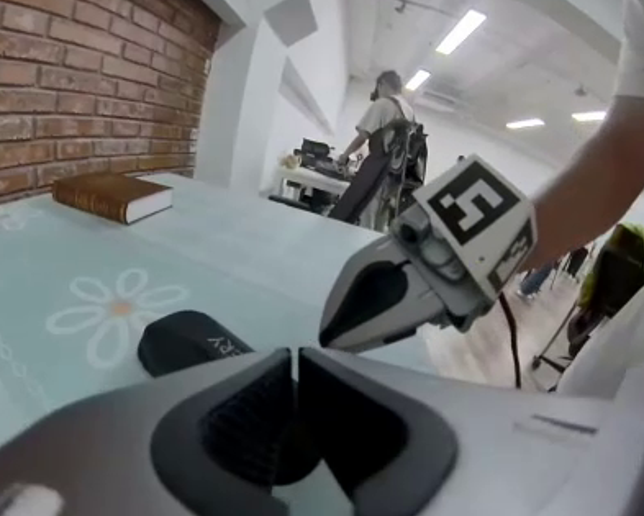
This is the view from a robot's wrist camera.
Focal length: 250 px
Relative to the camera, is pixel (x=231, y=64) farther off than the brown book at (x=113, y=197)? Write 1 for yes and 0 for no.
1
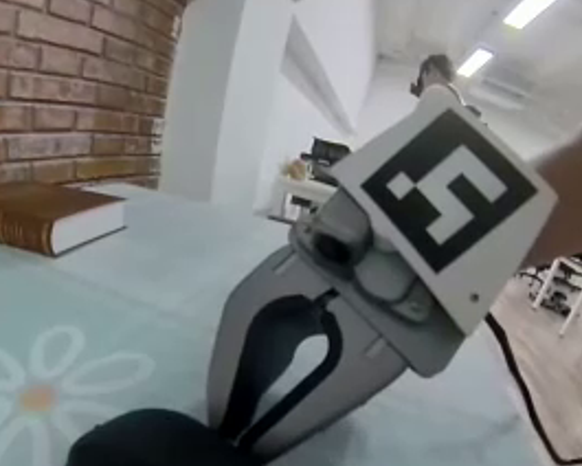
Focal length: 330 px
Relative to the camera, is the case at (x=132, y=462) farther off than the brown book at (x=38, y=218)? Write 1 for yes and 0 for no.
0
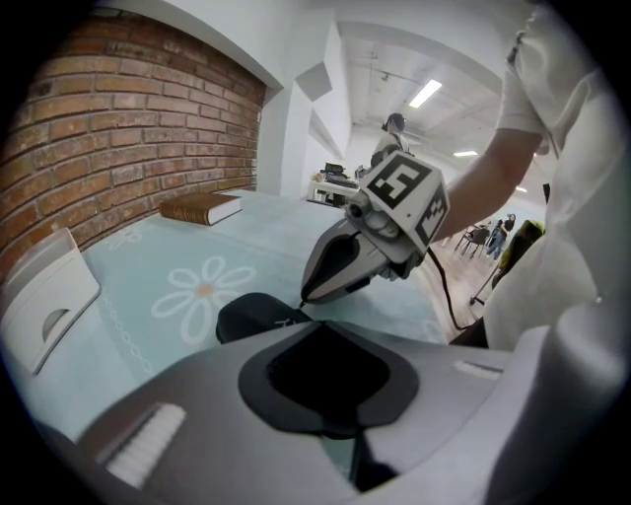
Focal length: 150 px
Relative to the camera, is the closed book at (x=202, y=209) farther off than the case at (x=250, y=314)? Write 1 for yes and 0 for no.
1
